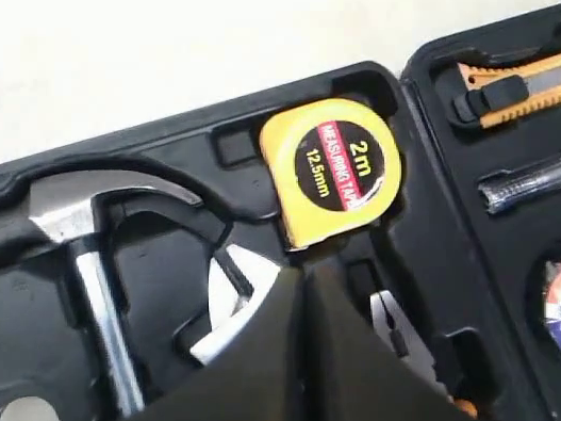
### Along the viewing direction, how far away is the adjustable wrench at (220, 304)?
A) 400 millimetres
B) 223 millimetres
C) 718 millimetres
B

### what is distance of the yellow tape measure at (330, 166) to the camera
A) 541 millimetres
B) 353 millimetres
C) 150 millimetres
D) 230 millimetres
D

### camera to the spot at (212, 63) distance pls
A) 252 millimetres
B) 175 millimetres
A

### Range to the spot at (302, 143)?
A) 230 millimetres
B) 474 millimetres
A

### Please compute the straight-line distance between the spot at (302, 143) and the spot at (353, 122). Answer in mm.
26 millimetres

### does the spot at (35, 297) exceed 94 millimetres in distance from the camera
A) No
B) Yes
B

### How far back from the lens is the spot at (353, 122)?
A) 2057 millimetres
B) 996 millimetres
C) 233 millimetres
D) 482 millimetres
C

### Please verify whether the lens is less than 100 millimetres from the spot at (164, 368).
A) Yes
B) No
B

